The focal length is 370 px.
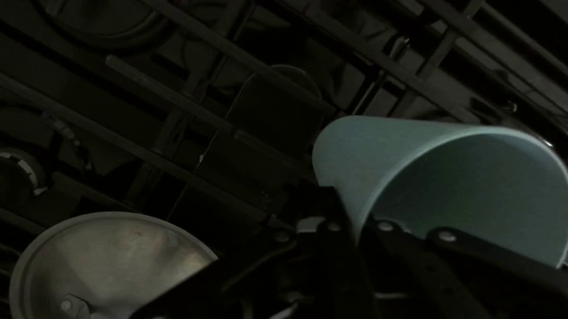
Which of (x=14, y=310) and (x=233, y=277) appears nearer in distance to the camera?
(x=233, y=277)

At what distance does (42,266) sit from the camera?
0.305 metres

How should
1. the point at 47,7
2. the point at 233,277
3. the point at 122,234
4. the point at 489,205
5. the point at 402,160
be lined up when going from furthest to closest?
the point at 122,234 > the point at 47,7 > the point at 489,205 > the point at 402,160 > the point at 233,277

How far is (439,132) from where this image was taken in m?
0.137

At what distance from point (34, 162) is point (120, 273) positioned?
0.413ft

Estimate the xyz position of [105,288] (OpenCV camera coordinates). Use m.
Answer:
(-0.153, 0.111, 0.311)

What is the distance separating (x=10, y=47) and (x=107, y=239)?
0.571 feet

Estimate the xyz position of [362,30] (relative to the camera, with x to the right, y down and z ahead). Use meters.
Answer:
(0.066, -0.109, 0.318)

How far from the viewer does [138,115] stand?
1.039 ft

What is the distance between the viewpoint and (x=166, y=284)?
0.316 metres

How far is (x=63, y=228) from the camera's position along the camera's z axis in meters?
0.294

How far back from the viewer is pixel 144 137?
0.319 m

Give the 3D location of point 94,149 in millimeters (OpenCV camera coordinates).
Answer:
(-165, -8, 318)

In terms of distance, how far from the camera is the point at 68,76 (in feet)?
1.006

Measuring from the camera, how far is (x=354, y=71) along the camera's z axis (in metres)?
0.327

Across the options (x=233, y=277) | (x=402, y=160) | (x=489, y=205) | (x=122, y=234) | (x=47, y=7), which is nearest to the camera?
(x=233, y=277)

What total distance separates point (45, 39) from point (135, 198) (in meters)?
0.148

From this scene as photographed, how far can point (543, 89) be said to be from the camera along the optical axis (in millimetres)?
296

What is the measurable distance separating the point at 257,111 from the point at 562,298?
249 mm

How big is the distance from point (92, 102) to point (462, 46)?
31.8cm

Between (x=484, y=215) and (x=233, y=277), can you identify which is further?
(x=484, y=215)

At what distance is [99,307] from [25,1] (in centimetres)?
25.7

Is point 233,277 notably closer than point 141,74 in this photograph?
Yes
